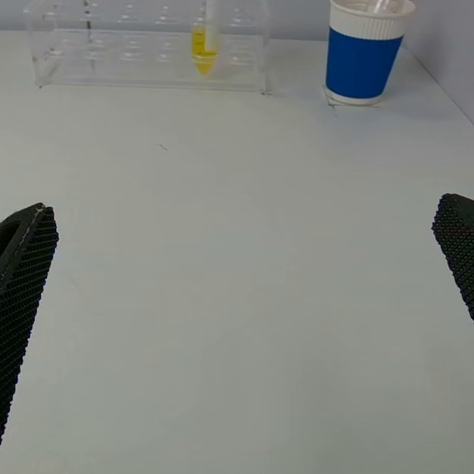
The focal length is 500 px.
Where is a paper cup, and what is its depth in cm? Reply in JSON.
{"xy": [366, 33], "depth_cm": 45.0}
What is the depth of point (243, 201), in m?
0.370
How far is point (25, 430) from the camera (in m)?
0.227
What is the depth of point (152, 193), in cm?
37.3
